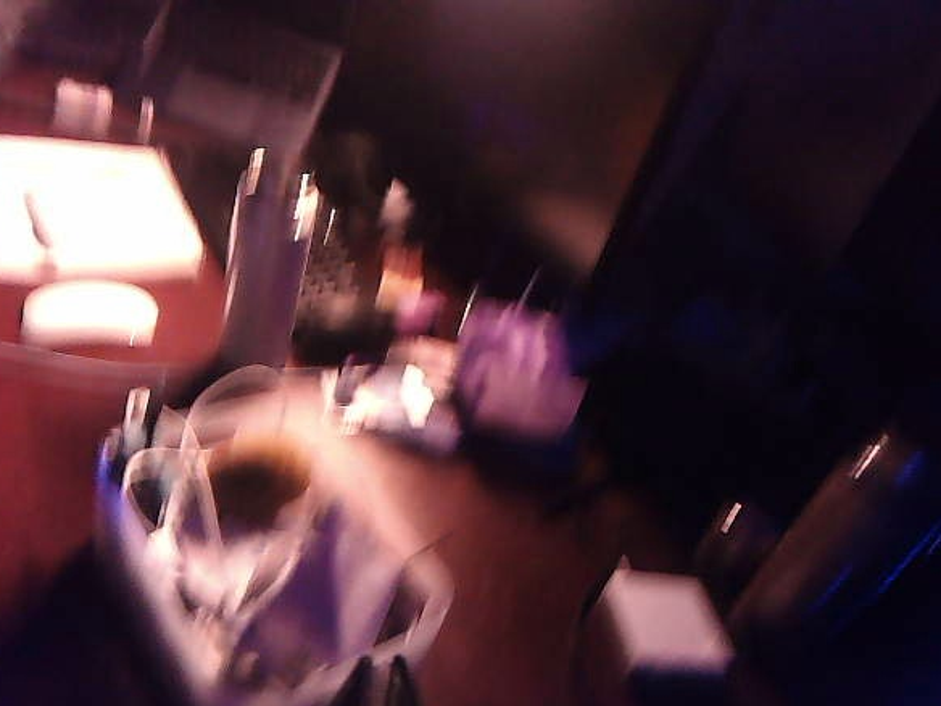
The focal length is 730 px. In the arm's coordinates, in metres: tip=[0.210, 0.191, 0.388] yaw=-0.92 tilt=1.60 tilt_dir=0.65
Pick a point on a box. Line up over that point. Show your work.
Box: pixel (418, 606)
Where the gripper would land: below the image
Error right in the image ≈ 0.056 m
Error up in the image ≈ 0.247 m
Image right, in the arm's axes = (cos(yaw), sin(yaw)) = (cos(-0.92), sin(-0.92)) = (0.606, -0.796)
Image up, in the arm's axes = (-sin(yaw), cos(yaw)) = (0.796, 0.606)
Move = error right · image right + error up · image up = 0.056 · (0.606, -0.796) + 0.247 · (0.796, 0.606) = (0.231, 0.105) m
Goal = tip + move = (0.210, 0.191) + (0.231, 0.105) = (0.441, 0.296) m
Length of the move = √(0.231² + 0.105²) = 0.254 m
Lined up to begin with (within 0.02 m)? 0.254 ≥ 0.02, so no
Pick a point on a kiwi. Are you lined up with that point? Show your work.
Kiwi: pixel (255, 477)
Where the gripper would land: below the image
Error right in the image ≈ -0.059 m
Error up in the image ≈ 0.311 m
Image right, in the arm's axes = (cos(yaw), sin(yaw)) = (cos(-0.92), sin(-0.92)) = (0.606, -0.796)
Image up, in the arm's axes = (-sin(yaw), cos(yaw)) = (0.796, 0.606)
Move = error right · image right + error up · image up = -0.059 · (0.606, -0.796) + 0.311 · (0.796, 0.606) = (0.212, 0.235) m
Goal = tip + move = (0.210, 0.191) + (0.212, 0.235) = (0.422, 0.426) m
Length of the move = √(0.212² + 0.235²) = 0.316 m
Lined up (within 0.02 m)? 0.316 ≥ 0.02, so no
